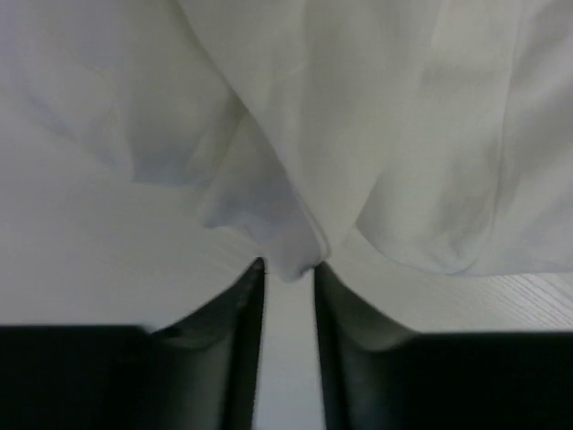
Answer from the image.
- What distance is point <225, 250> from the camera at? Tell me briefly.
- Maybe 18.4 cm.
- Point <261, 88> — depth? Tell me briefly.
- Roughly 11.3 cm.
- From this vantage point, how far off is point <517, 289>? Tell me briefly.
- 18.5 cm or so.
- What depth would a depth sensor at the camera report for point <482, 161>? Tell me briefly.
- About 12.9 cm from the camera.
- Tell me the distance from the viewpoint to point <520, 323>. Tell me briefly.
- Its depth is about 19.5 cm.
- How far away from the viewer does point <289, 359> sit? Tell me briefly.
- I'd say 21.8 cm.
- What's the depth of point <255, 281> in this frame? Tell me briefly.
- I'd say 11.7 cm.
